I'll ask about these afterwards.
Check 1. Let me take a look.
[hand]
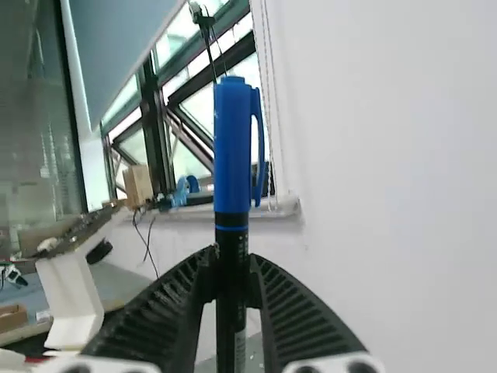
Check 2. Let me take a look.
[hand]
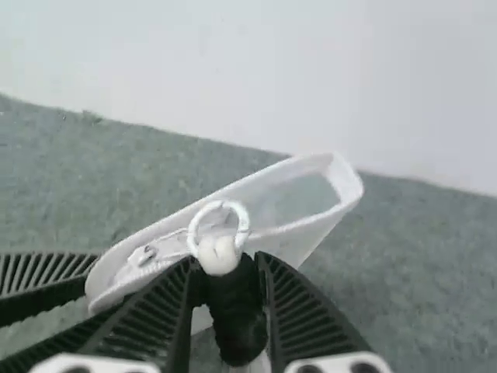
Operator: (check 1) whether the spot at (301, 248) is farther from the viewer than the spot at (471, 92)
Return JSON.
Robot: {"answer": true}
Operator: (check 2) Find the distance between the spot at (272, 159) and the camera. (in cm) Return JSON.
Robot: {"answer_cm": 51.3}
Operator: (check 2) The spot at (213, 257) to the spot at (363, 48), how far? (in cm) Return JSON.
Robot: {"answer_cm": 38.9}
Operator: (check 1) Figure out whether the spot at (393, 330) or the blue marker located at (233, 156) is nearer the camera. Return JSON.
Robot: {"answer": "blue marker located at (233, 156)"}
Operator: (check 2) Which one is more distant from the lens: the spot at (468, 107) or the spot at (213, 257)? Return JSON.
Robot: {"answer": "spot at (468, 107)"}
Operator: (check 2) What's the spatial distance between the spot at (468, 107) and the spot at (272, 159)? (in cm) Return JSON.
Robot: {"answer_cm": 26.1}
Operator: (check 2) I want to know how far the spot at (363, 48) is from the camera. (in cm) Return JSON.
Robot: {"answer_cm": 42.7}
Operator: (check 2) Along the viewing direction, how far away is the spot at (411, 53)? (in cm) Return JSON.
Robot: {"answer_cm": 41.8}
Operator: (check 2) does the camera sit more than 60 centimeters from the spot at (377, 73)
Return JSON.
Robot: {"answer": false}
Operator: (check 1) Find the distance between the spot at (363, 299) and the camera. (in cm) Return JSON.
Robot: {"answer_cm": 55.9}
